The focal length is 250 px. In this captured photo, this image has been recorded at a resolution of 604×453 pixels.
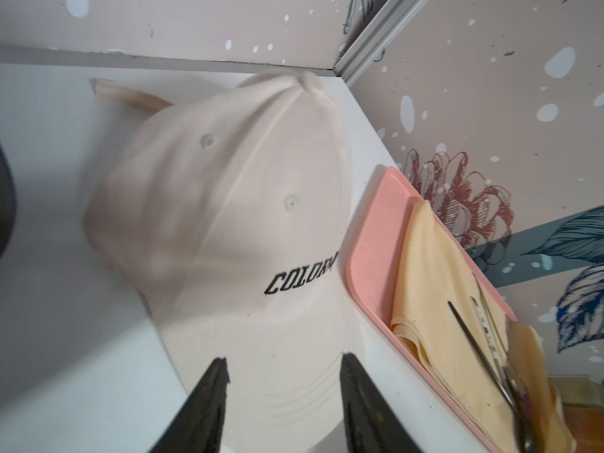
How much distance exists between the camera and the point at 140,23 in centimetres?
23.8

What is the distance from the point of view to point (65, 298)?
0.436 feet

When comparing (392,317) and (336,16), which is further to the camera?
(336,16)

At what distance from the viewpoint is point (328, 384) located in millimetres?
216

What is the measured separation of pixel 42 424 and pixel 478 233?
624 millimetres

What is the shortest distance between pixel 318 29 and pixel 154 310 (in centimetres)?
46.7

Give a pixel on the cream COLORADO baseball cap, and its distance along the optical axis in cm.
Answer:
[234, 215], 12.1 cm

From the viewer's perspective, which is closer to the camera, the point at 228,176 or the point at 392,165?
the point at 228,176

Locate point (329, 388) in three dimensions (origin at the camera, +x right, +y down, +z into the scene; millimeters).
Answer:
(22, 125, 216)

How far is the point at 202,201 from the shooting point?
0.388 ft

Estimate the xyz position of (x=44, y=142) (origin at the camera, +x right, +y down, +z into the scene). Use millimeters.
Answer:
(-171, -52, 154)

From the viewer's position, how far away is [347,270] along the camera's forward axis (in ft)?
0.919

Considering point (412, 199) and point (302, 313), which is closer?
point (302, 313)

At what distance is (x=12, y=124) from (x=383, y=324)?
339mm

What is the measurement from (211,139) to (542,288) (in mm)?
622

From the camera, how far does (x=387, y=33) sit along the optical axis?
1.579 ft

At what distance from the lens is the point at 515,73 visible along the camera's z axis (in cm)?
41.6

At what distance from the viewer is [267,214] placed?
12.8 cm
